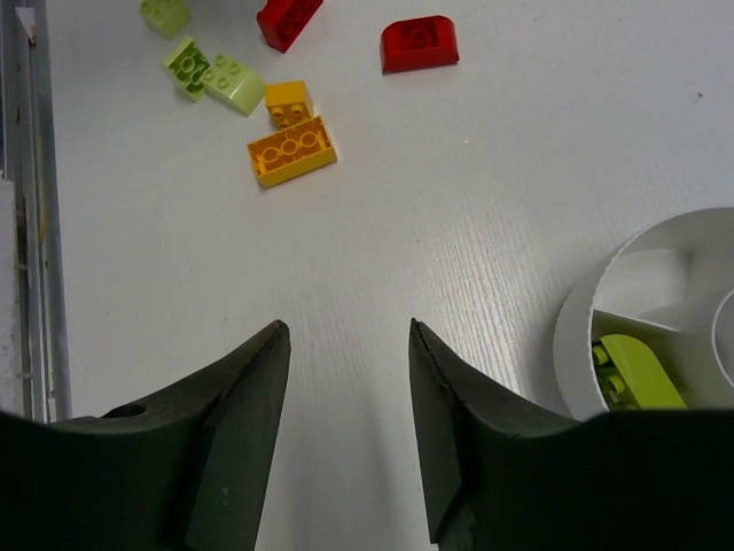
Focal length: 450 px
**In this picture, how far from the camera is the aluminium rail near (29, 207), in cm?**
39.9 cm

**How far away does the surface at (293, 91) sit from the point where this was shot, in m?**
0.350 m

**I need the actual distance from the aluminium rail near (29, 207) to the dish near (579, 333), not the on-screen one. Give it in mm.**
457 mm

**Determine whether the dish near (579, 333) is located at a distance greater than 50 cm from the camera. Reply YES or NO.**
NO

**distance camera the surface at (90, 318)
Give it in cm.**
36.3 cm

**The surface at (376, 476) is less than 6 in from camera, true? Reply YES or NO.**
NO

